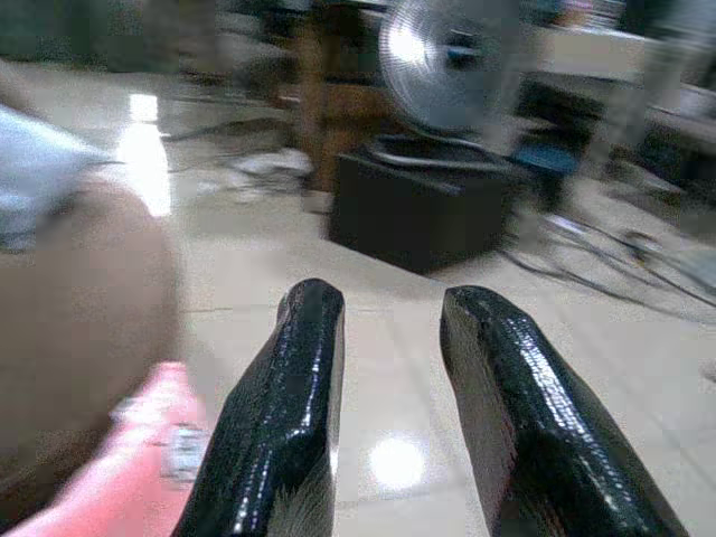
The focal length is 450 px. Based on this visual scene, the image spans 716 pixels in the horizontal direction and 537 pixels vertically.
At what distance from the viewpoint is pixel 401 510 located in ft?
2.656

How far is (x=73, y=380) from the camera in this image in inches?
19.58

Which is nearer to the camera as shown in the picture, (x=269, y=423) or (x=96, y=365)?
(x=269, y=423)

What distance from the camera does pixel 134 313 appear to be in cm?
60.3

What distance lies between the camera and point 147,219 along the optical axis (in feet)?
2.601

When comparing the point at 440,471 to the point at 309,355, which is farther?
the point at 440,471

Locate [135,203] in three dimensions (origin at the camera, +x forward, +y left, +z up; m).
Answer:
(0.809, 0.394, 0.109)

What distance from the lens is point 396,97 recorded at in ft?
3.901

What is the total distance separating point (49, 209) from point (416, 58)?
2.954 feet

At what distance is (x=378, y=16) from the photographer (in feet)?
3.993

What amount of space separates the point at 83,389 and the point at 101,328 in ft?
0.262

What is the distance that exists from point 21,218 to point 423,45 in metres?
0.960

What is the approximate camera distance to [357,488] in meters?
0.829

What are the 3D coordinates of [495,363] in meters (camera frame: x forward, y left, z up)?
(0.068, -0.021, -0.015)

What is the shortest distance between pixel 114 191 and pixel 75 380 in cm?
43.8

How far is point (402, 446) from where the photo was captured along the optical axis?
2.949 feet

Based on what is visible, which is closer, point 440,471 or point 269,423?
point 269,423
